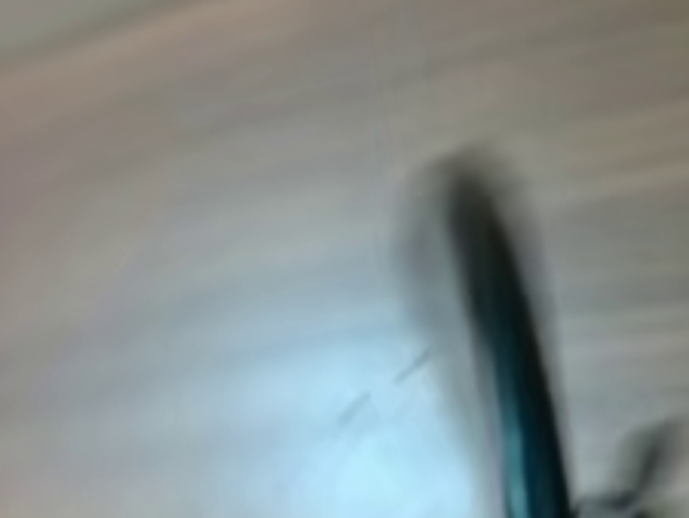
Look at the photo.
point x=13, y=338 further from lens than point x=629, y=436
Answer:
yes
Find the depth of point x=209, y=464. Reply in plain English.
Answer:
It's about 52.8 cm away.
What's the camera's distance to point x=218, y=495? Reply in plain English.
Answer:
51.9 cm.
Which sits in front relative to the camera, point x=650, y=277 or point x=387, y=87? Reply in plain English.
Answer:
That's point x=650, y=277.
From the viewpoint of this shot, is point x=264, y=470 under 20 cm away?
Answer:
no
